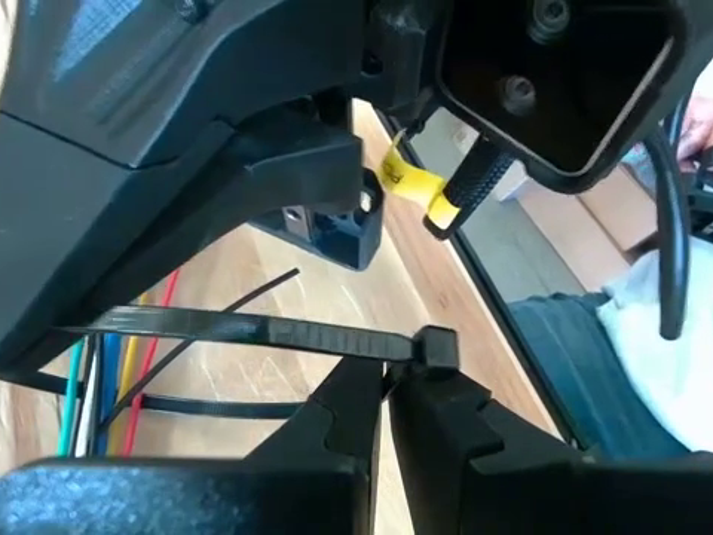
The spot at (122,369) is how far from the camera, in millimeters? 149 mm.
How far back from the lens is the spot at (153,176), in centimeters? 6.9 cm.
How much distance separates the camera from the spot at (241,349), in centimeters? 17.8 cm.
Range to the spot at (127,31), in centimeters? 6.4 cm.
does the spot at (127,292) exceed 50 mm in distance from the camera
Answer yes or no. Yes.
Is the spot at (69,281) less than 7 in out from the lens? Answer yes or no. Yes.
